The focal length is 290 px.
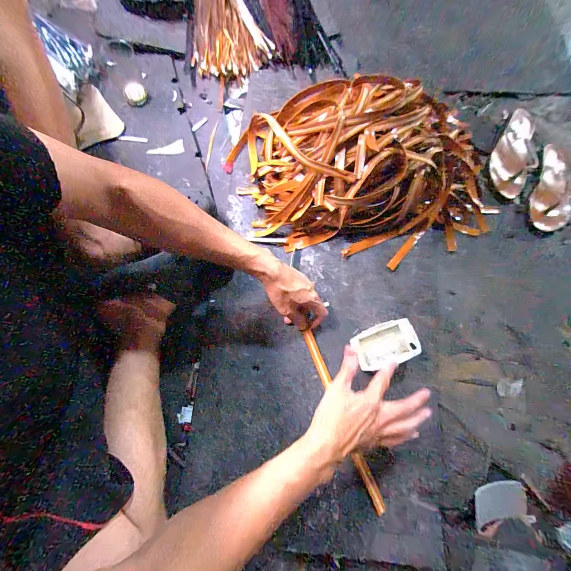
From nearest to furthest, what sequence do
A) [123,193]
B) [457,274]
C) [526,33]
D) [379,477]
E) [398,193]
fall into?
[123,193]
[379,477]
[398,193]
[457,274]
[526,33]

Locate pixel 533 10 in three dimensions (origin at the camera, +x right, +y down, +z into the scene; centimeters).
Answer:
(75.5, -84.0, 87.4)

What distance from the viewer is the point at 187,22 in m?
0.76

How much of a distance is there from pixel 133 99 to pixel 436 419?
908 millimetres

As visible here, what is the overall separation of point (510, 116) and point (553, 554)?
2.874 feet

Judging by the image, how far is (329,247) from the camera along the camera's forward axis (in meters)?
0.57

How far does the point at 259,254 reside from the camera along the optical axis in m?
0.42

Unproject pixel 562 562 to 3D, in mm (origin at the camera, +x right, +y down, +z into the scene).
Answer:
(443, 443, 458)

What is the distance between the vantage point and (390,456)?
467 millimetres

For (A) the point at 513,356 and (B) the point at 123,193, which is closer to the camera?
(B) the point at 123,193

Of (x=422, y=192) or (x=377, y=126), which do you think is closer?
(x=377, y=126)

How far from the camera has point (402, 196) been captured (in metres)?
0.53

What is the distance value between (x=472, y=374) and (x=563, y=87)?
0.83m

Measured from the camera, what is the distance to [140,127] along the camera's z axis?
0.64m

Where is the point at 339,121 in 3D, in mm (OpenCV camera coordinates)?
(95, -289, 504)

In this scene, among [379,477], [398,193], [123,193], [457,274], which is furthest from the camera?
[457,274]

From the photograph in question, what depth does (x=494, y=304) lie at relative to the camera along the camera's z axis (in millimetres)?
597

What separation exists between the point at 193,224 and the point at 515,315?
0.66 metres

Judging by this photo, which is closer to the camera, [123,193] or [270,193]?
[123,193]

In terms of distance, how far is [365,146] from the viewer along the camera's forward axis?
19.48 inches

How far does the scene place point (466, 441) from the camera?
511mm

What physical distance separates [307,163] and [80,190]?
0.35 metres

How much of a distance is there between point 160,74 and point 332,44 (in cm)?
45.2
